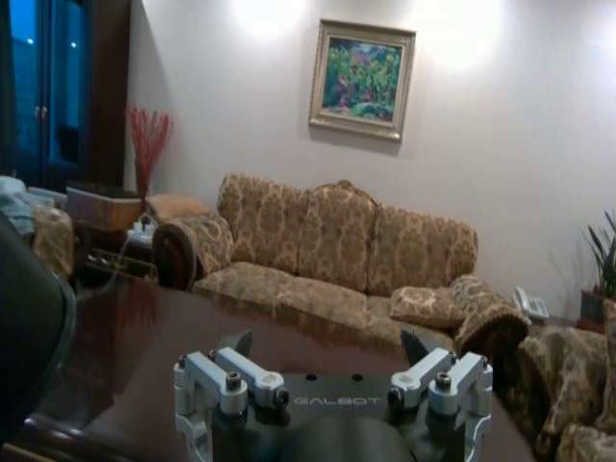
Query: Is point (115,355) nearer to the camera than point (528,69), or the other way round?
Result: Point (115,355).
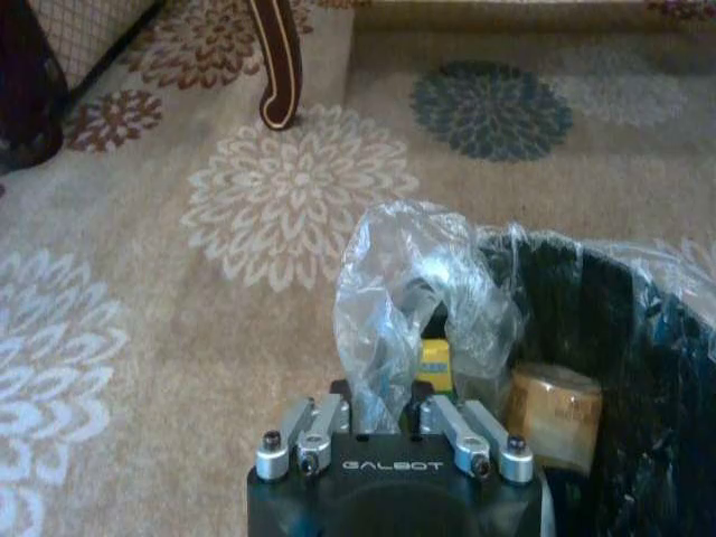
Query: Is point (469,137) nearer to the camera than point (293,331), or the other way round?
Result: Point (293,331).
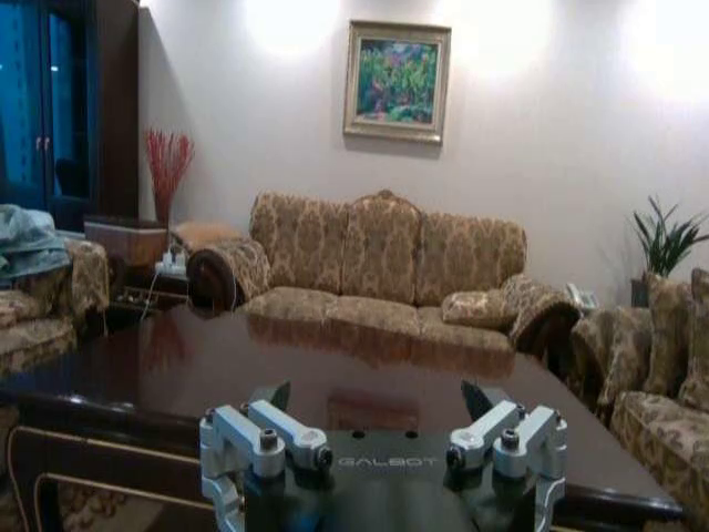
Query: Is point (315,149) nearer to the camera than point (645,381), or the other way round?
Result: Point (645,381).
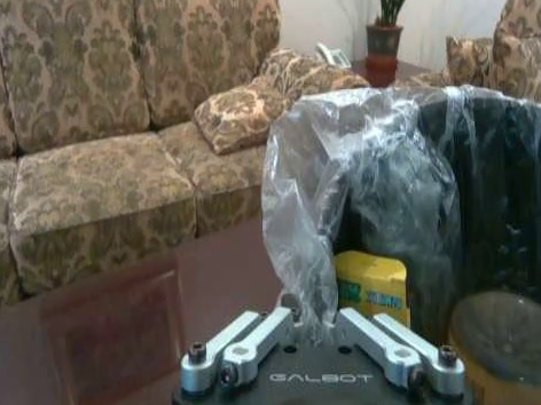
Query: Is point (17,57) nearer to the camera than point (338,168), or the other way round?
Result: Point (338,168).
